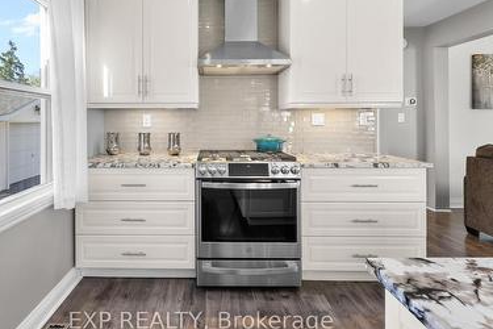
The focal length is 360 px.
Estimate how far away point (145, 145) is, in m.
3.208
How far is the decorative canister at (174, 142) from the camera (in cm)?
317.2
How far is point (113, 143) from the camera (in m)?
3.248
